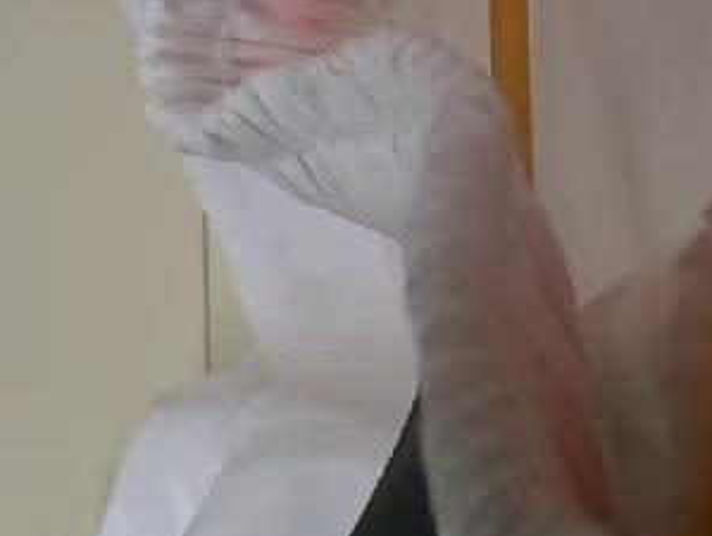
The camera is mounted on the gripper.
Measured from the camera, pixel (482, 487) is 2.6 in away.
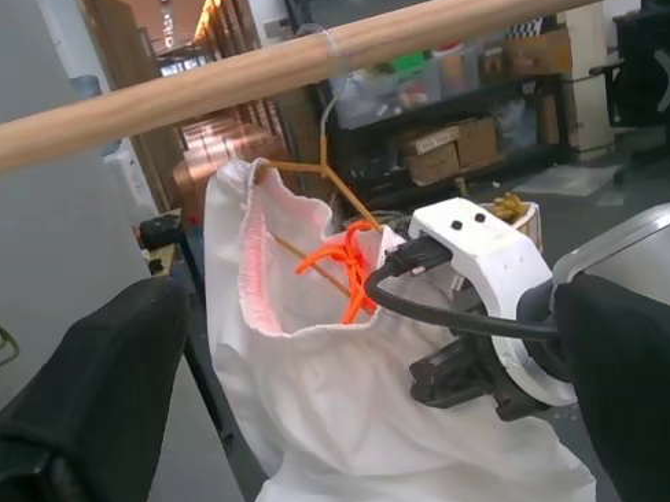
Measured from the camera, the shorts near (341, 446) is 13.9 in away.
